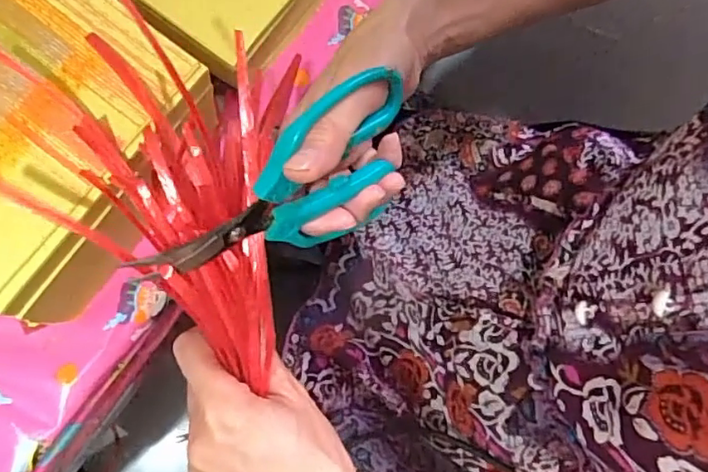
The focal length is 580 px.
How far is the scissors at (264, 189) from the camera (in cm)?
28.3
